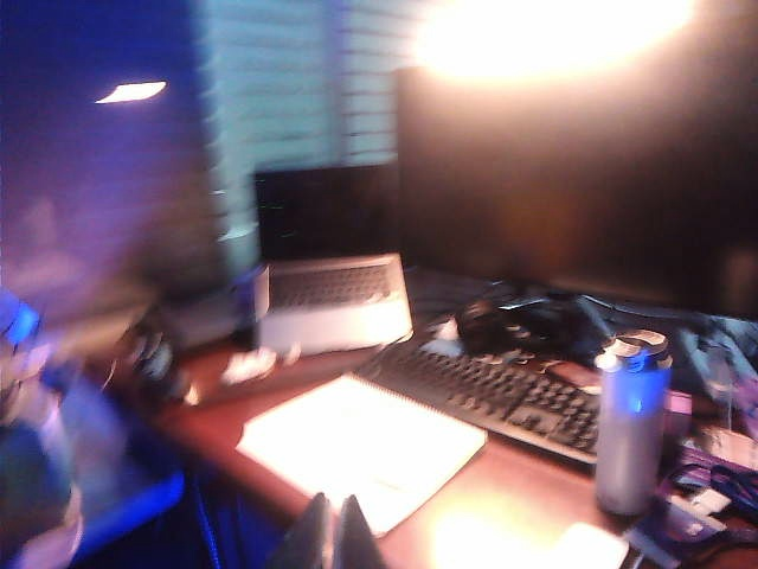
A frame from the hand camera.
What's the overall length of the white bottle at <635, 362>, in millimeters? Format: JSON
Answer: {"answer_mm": 208}
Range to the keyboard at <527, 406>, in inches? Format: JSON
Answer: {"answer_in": 31.4}
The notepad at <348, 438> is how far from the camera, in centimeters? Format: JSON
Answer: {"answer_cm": 78.0}
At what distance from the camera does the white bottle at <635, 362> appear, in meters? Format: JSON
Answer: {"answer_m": 0.566}
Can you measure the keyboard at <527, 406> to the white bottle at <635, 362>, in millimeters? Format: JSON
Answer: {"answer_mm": 257}
